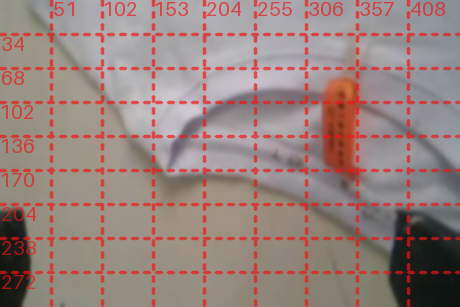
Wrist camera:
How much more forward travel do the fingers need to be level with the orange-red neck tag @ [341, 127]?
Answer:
~100 mm.
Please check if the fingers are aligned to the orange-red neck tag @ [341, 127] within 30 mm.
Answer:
No.
